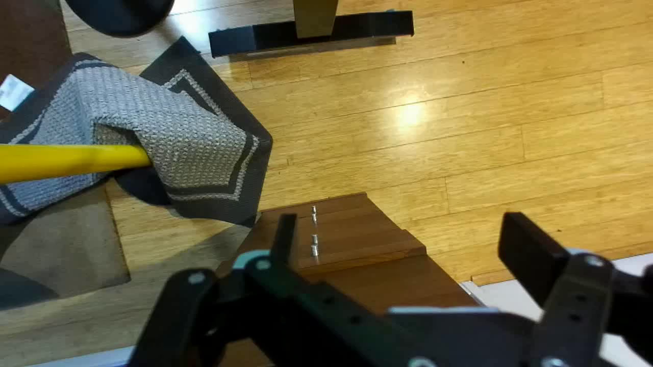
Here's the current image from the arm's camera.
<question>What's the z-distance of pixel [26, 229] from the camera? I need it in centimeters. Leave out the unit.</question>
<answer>130.9</answer>
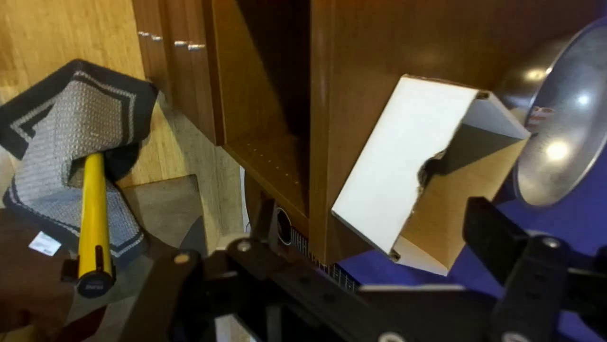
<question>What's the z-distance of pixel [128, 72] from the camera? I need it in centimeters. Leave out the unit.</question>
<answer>151.9</answer>
